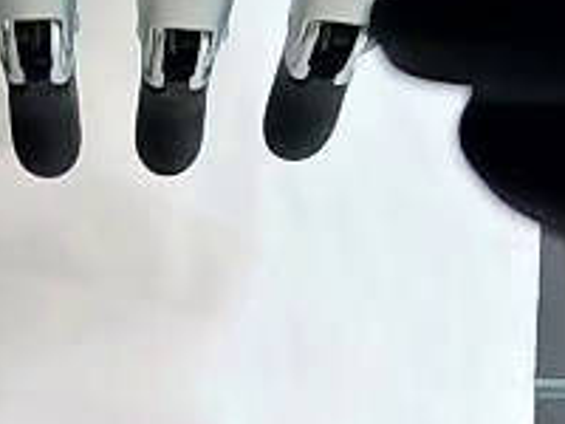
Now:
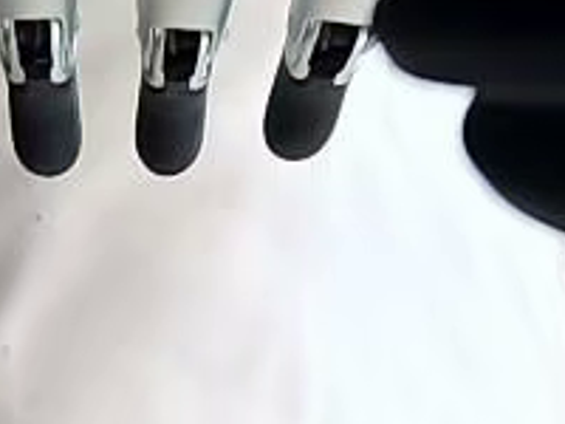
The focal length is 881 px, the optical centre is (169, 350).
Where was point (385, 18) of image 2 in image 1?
on the gripper
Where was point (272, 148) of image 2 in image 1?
on the gripper
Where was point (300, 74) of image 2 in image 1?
on the gripper
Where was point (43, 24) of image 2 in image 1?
on the gripper
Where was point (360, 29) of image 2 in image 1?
on the gripper
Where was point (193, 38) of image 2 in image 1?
on the gripper
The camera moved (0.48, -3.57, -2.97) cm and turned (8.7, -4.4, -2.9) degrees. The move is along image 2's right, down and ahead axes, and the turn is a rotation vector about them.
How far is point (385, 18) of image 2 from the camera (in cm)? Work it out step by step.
Match in image 1: it moves with the camera, so can't triangulate
Depth ≈ 7.2 cm
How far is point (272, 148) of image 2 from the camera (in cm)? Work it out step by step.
Match in image 1: it moves with the camera, so can't triangulate
Depth ≈ 17.9 cm
